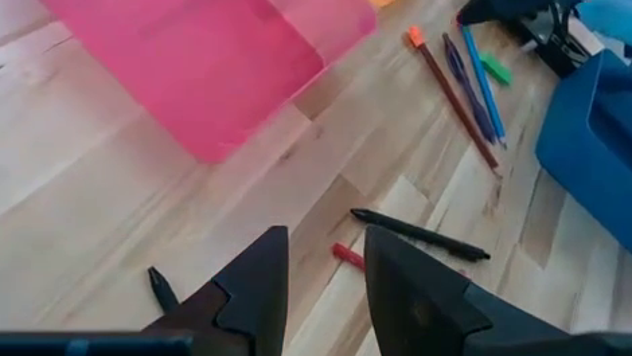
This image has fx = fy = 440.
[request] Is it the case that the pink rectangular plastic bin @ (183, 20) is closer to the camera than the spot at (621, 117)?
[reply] Yes.
